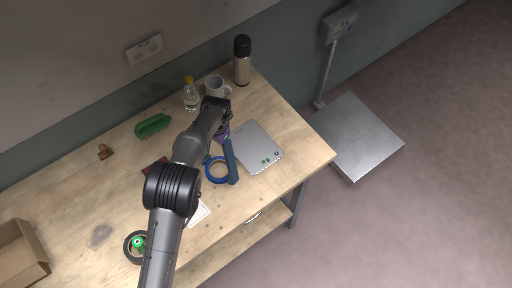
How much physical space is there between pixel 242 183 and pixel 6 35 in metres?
0.95

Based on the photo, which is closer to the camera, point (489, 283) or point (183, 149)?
point (183, 149)

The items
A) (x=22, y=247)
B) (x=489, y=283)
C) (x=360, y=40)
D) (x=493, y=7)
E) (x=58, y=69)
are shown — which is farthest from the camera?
(x=493, y=7)

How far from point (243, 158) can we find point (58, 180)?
2.363ft

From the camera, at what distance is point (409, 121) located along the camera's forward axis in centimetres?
310.7

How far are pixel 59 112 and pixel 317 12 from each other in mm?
1316

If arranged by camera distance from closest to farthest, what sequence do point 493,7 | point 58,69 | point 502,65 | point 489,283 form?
point 58,69 < point 489,283 < point 502,65 < point 493,7

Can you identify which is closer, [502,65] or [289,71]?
[289,71]

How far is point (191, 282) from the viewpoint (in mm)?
2297

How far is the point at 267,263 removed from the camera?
8.550 ft

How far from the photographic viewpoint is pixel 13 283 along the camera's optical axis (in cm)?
151.5

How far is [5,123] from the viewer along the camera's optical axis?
1.57m

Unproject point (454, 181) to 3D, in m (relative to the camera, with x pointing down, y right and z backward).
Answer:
(0.230, 1.218, -2.902)

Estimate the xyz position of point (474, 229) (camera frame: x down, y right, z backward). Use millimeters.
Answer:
(498, 1272, -2752)

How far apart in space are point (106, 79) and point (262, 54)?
838mm

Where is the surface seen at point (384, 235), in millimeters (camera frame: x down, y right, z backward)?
(525, 737, -2713)

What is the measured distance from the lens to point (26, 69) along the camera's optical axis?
1.46 meters

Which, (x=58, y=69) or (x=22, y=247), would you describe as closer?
(x=58, y=69)

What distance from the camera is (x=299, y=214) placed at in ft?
9.04

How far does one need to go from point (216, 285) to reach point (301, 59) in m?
1.31

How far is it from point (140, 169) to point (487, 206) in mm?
2095

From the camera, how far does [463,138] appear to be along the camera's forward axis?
10.035ft

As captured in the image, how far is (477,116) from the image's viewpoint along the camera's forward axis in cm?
314.9
